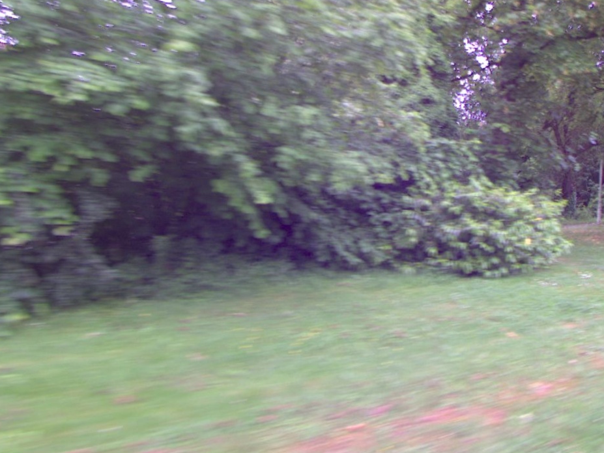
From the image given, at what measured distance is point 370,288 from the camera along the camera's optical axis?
28.9ft

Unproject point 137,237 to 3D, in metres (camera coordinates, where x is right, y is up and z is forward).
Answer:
(-2.43, -0.15, 9.98)

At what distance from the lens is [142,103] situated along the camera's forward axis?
249 inches

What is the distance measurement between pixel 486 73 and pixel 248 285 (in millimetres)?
8108

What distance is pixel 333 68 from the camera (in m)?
8.62

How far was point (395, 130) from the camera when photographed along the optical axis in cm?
1097

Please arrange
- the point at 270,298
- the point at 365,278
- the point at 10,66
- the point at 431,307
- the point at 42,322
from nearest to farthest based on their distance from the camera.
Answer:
the point at 10,66 → the point at 42,322 → the point at 431,307 → the point at 270,298 → the point at 365,278

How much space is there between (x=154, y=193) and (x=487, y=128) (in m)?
7.09

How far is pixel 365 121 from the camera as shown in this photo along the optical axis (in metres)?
10.9

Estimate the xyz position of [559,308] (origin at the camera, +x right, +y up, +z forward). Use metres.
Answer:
(3.09, -0.95, 7.53)

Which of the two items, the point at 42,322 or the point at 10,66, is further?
the point at 42,322

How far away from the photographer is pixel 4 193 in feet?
20.1

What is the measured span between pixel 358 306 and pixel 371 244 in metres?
2.55

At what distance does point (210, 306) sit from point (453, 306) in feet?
9.28

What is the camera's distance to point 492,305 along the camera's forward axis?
25.1ft

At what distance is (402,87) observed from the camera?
12.9 metres

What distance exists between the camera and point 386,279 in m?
9.13

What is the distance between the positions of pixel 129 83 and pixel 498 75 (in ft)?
29.7

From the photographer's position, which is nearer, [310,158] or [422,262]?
[310,158]

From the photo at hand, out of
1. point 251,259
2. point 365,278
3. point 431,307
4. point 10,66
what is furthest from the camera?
point 251,259

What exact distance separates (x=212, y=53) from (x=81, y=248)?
321 cm

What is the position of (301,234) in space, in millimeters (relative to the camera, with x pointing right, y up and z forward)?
(4, -108, 9730)

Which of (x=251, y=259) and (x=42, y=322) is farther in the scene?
(x=251, y=259)
